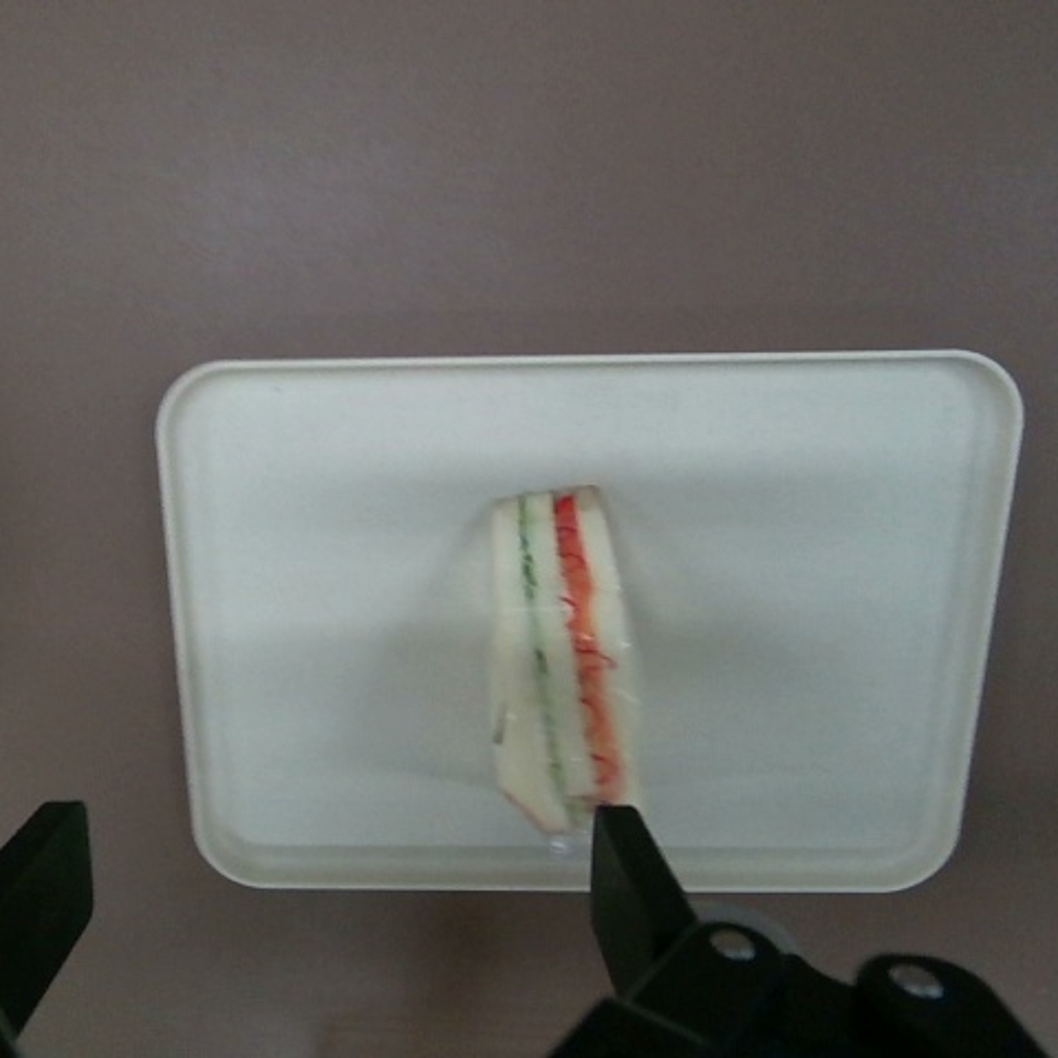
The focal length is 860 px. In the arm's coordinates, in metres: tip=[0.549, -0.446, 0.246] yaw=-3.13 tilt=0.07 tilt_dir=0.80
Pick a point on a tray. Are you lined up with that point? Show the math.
Tray: at (320, 662)
Going straight down, the gripper lands at: (409, 540)
Gap right in the picture ≈ -0.044 m
Gap up in the picture ≈ -0.061 m
Picture right, in the arm's axes = (cos(yaw), sin(yaw)) = (cos(-3.13), sin(-3.13)) = (-1.000, -0.012)
Picture up, in the arm's axes = (-sin(yaw), cos(yaw)) = (0.012, -1.000)
Move = gap right * picture right + gap up * picture up = -0.044 * (-1.000, -0.012) + (-0.061) * (0.012, -1.000) = (0.043, 0.062) m
Goal = tip + move = (0.549, -0.446) + (0.043, 0.062) = (0.592, -0.384) m
Length of the move = sqrt(0.043^2 + 0.062^2) = 0.075 m
Lined up (within 0.02 m)? 0.075 >= 0.02, so no
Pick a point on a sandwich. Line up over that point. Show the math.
Sandwich: at (560, 662)
Going straight down, the gripper lands at: (409, 540)
Gap right in the picture ≈ 0.064 m
Gap up in the picture ≈ -0.037 m
Picture right, in the arm's axes = (cos(yaw), sin(yaw)) = (cos(-3.13), sin(-3.13)) = (-1.000, -0.012)
Picture up, in the arm's axes = (-sin(yaw), cos(yaw)) = (0.012, -1.000)
Move = gap right * picture right + gap up * picture up = 0.064 * (-1.000, -0.012) + (-0.037) * (0.012, -1.000) = (-0.064, 0.036) m
Goal = tip + move = (0.549, -0.446) + (-0.064, 0.036) = (0.485, -0.410) m
Length of the move = sqrt((-0.064)^2 + 0.036^2) = 0.073 m
Lined up to begin with (within 0.02 m)? 0.073 >= 0.02, so no
